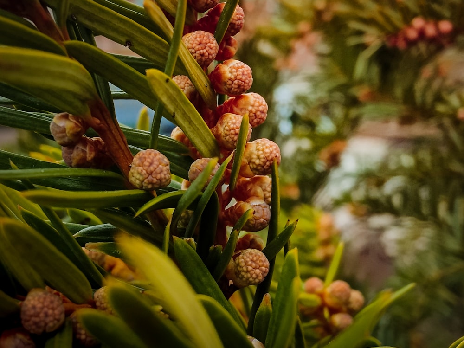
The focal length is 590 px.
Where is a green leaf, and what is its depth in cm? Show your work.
Location: (88, 198)
Opposite edges: (23, 196), (149, 198)
Size in pixels = √((149 − 23)² + (198 − 196)²) = 126 px
True size ≈ 1.2 cm
Distance from the camera = focal length × true size ÷ size in pixels = 590 × 1.2 ÷ 126 = 5.6 cm
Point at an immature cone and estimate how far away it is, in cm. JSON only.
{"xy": [87, 154], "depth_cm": 6.4}
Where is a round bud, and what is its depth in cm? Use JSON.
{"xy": [41, 312], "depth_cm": 5.8}
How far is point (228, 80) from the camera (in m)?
0.068
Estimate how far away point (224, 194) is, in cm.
7.4
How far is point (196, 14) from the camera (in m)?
0.071
